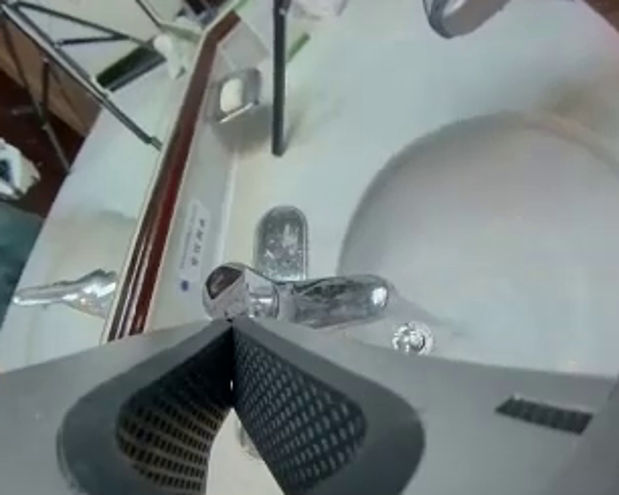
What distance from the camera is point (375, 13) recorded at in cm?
47.5

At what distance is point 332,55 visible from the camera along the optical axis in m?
0.470

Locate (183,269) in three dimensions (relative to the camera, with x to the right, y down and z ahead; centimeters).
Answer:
(-13.7, 2.9, 32.2)

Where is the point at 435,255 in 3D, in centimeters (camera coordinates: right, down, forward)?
(13.2, 1.2, 32.8)

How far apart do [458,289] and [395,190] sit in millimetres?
128

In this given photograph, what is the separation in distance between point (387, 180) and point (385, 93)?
0.141 metres

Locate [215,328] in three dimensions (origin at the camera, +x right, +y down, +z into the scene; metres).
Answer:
(-0.032, 0.030, 0.107)

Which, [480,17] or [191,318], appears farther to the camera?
[191,318]

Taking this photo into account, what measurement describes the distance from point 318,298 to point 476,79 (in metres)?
0.350

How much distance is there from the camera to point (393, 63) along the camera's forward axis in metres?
0.416

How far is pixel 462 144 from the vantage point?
13.70 inches

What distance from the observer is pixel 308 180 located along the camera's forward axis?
391 mm

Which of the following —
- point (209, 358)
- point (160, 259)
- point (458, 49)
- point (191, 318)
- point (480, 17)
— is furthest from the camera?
point (458, 49)

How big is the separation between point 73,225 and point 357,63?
675 mm

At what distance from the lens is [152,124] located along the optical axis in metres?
0.573

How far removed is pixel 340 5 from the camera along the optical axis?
51.4cm

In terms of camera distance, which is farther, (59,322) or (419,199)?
(59,322)

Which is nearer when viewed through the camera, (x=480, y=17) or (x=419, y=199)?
(x=480, y=17)

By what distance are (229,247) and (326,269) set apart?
13.1cm

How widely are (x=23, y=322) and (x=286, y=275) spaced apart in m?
0.582

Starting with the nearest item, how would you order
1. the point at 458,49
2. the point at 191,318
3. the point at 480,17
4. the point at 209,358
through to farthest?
the point at 209,358, the point at 480,17, the point at 191,318, the point at 458,49

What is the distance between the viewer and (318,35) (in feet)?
1.662

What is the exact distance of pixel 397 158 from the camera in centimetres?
36.2
